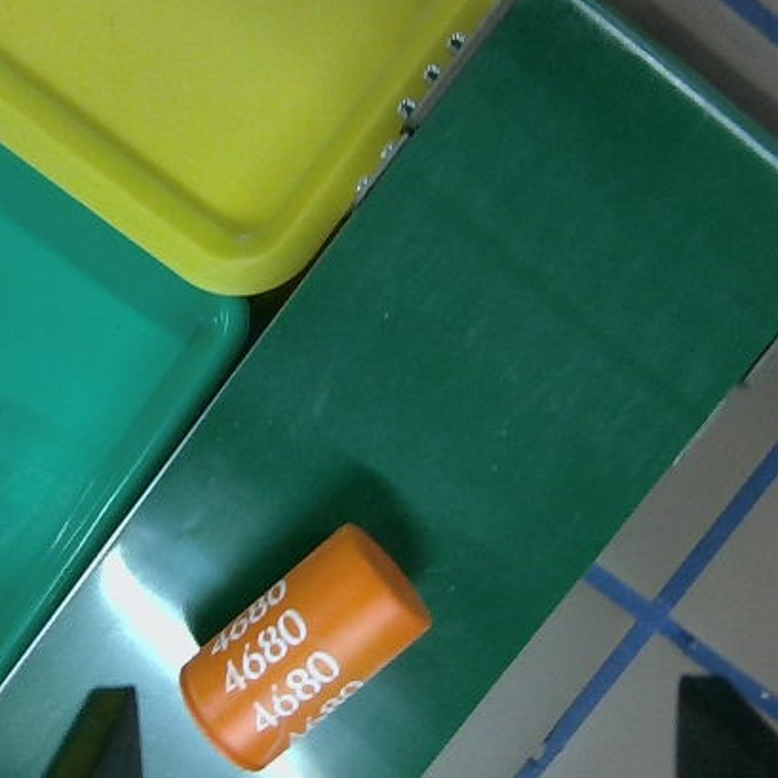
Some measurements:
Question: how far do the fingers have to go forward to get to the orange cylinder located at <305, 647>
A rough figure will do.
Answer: Roughly 12 centimeters.

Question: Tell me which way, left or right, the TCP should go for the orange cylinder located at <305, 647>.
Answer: Left.

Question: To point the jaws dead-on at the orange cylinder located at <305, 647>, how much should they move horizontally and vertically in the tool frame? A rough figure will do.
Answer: 2 centimeters to the left, then 4 centimeters down.

